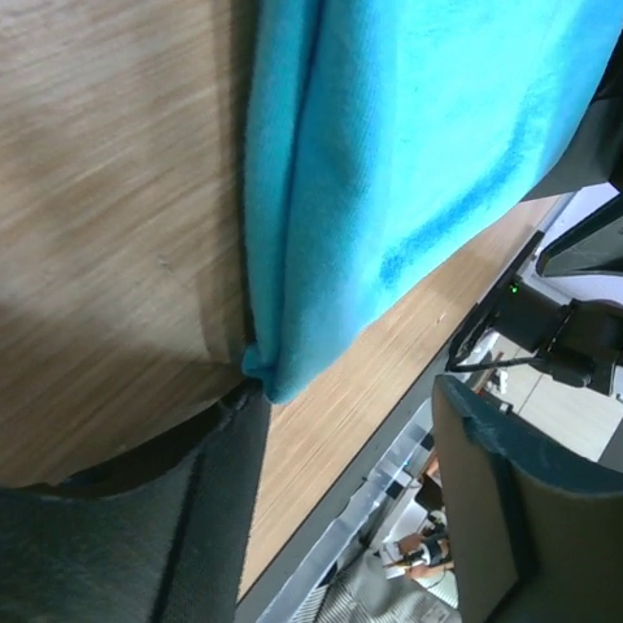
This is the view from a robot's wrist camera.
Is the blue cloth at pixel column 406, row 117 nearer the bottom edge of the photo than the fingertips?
no

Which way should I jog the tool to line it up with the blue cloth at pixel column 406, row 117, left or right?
right

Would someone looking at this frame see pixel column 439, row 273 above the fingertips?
yes

